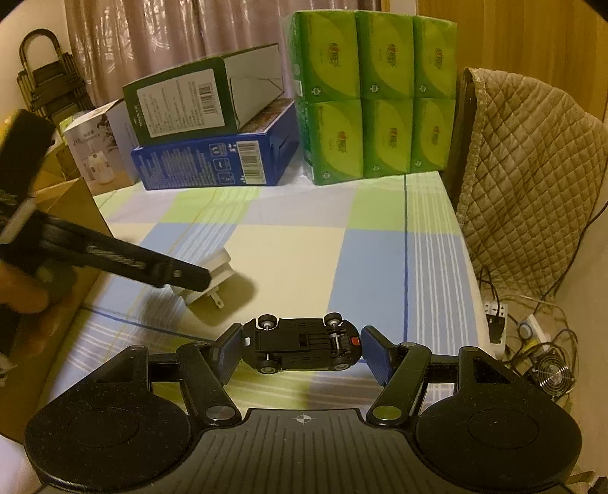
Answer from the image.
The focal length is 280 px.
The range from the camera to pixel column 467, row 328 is 23.4 centimeters.
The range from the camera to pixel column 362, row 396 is 20.7 centimeters.
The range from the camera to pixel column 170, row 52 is 108.2 centimeters.
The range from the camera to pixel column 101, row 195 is 51.7 centimeters.
